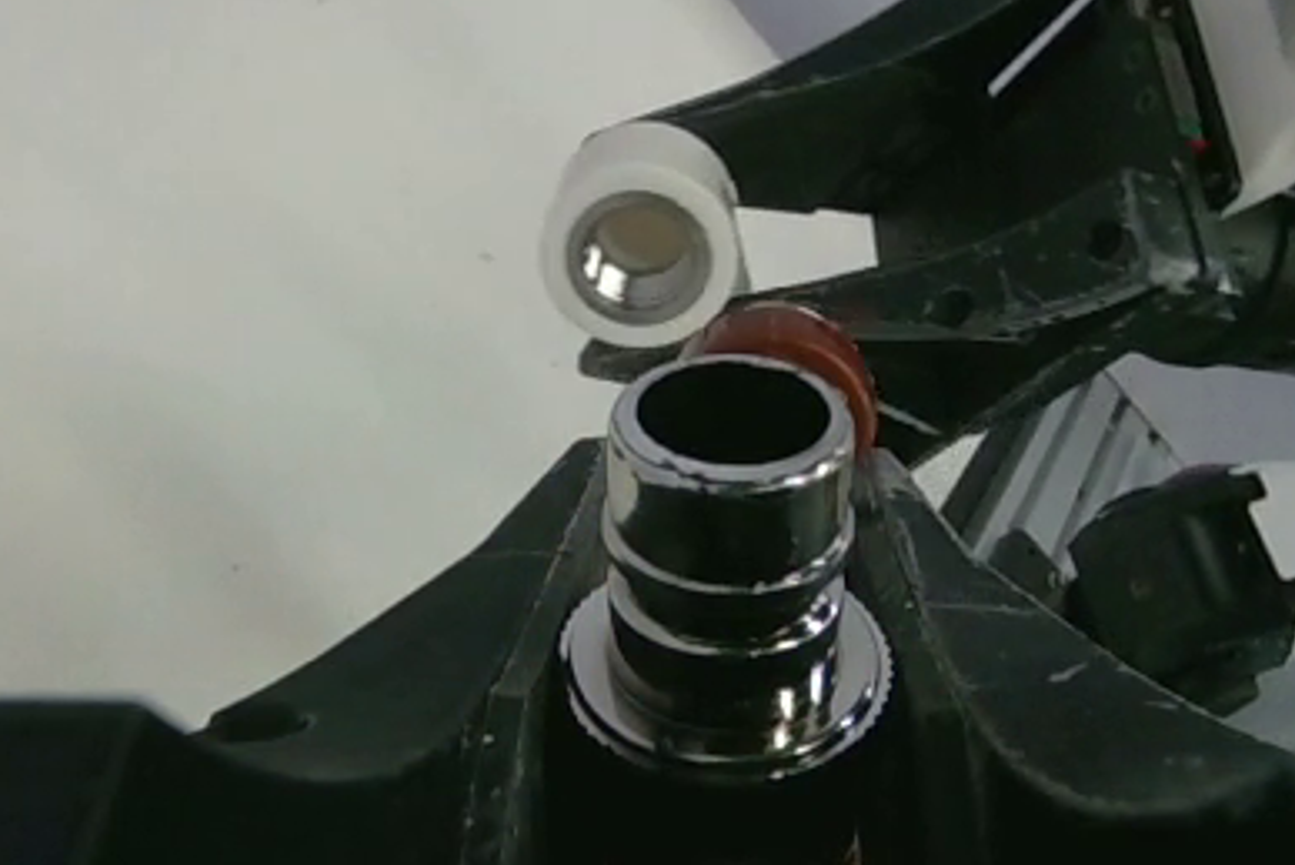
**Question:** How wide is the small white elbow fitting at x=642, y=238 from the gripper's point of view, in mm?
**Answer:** Around 38 mm, I'd say.

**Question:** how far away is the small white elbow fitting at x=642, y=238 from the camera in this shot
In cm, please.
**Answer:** Depth: 25.4 cm.

